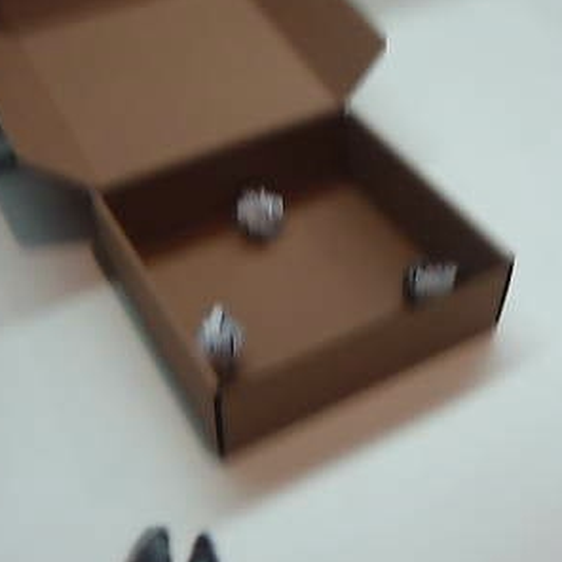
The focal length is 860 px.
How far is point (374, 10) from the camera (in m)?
0.857
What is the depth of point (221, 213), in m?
0.639
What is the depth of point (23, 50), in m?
0.659
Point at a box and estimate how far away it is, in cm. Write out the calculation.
Position in the image: (168, 63)
Edges: (95, 226), (371, 61)
Size in pixels = √((371 − 95)² + (226 − 61)²) = 322 px
True size ≈ 23.6 cm
Depth = focal length × true size / size in pixels = 860 × 23.6 / 322 = 63.0 cm
